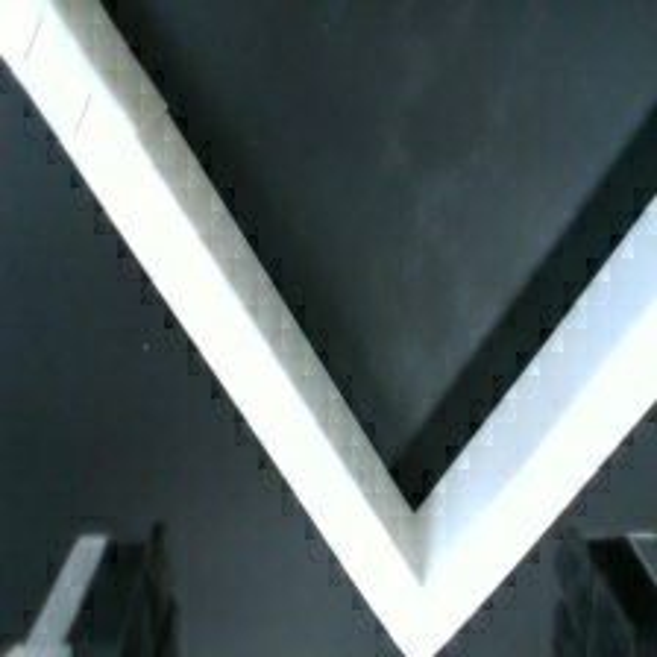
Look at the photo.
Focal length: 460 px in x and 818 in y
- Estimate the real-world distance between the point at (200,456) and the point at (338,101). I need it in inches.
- 4.5 inches
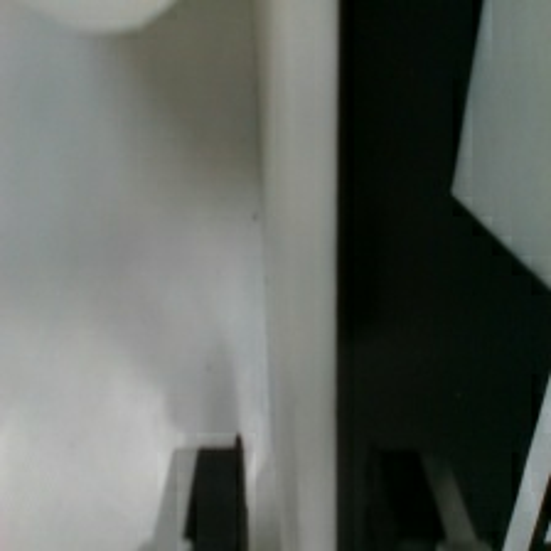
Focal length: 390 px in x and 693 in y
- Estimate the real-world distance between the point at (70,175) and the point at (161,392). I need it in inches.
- 1.3 inches
